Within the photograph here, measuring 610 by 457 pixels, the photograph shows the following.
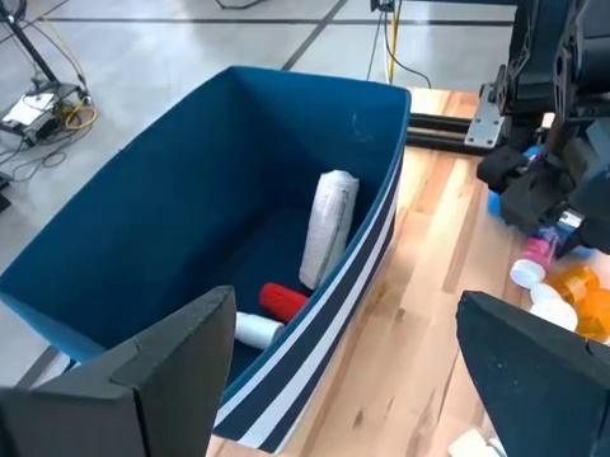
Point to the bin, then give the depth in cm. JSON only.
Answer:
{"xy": [153, 229], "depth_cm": 53.1}

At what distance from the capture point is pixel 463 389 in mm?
483

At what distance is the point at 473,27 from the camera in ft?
8.532

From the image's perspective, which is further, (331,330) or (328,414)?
(328,414)

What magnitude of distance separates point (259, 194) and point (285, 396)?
36.9 centimetres

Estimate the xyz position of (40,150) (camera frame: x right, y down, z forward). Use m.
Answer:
(-1.696, -0.500, 2.630)

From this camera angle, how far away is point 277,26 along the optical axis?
312.1 cm

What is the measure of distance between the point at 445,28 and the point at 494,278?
101.60 inches

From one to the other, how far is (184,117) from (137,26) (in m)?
3.775

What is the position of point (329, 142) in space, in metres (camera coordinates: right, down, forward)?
(0.034, -0.117, 0.563)

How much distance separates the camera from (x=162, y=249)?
547 millimetres

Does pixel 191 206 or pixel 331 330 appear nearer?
pixel 331 330

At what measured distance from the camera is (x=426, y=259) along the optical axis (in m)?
0.612

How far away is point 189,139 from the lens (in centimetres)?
55.5

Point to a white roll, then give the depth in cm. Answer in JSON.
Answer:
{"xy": [328, 229], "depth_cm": 56.0}

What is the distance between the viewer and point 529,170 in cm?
48.2

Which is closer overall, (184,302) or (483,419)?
(483,419)

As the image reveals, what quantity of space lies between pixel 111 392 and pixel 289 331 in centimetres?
25.0

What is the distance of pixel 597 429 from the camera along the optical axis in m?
0.059
